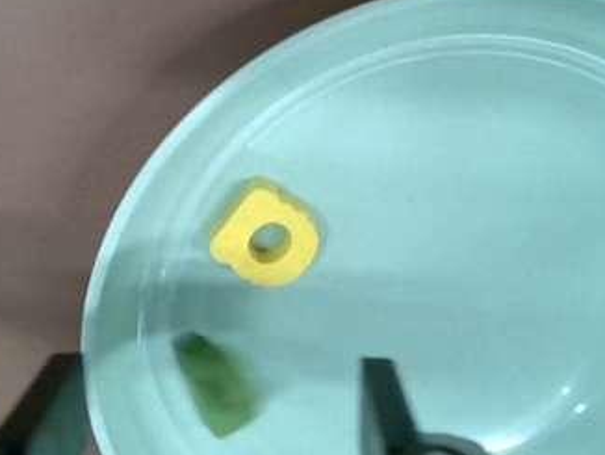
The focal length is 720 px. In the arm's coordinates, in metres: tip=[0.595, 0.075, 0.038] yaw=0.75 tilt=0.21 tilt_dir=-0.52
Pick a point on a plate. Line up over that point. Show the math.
Plate: at (572, 201)
Spot straight below the gripper: (224, 309)
Error right in the picture ≈ 0.095 m
Error up in the picture ≈ 0.029 m
Picture right, in the arm's axes = (cos(yaw), sin(yaw)) = (cos(0.75), sin(0.75)) = (0.732, 0.682)
Picture up, in the arm's axes = (-sin(yaw), cos(yaw)) = (-0.682, 0.732)
Move = error right × picture right + error up × picture up = 0.095 × (0.732, 0.682) + 0.029 × (-0.682, 0.732) = (0.050, 0.086) m
New position = tip + move = (0.595, 0.075) + (0.050, 0.086) = (0.645, 0.161) m
Distance to move = √(0.050² + 0.086²) = 0.099 m
Lined up before the move (within 0.02 m)? 0.099 ≥ 0.02, so no
